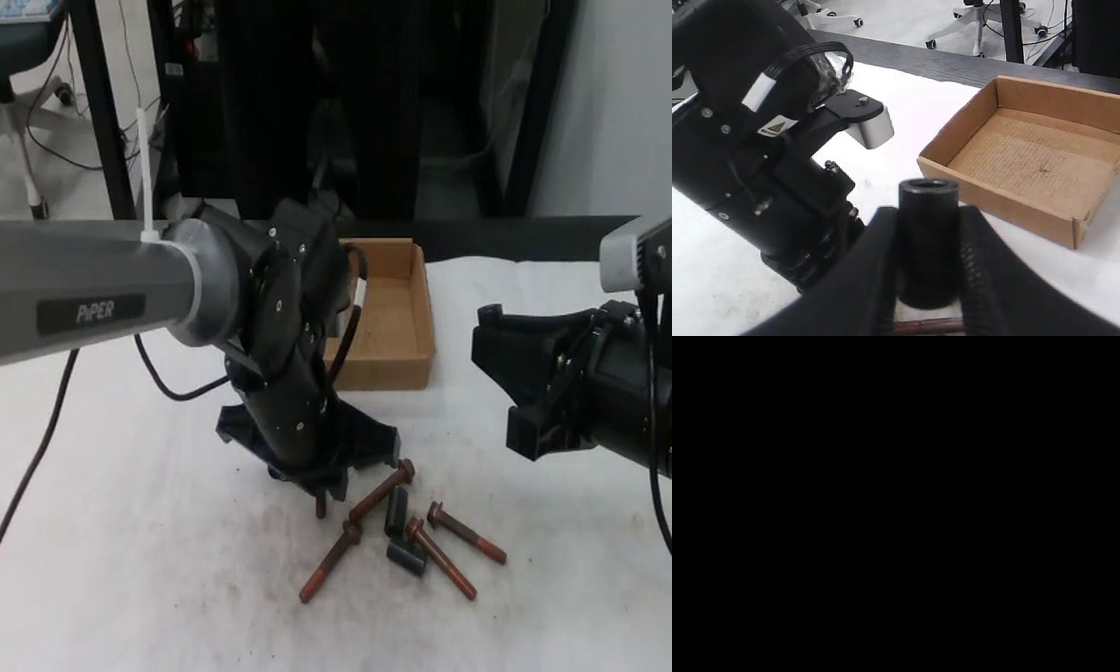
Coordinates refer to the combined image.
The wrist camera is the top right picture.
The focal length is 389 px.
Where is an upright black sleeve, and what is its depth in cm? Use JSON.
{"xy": [928, 250], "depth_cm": 10.4}
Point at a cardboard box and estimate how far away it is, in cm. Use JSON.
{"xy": [990, 194], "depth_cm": 32.4}
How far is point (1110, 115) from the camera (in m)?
0.380
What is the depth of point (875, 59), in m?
0.651
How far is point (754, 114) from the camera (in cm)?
20.7
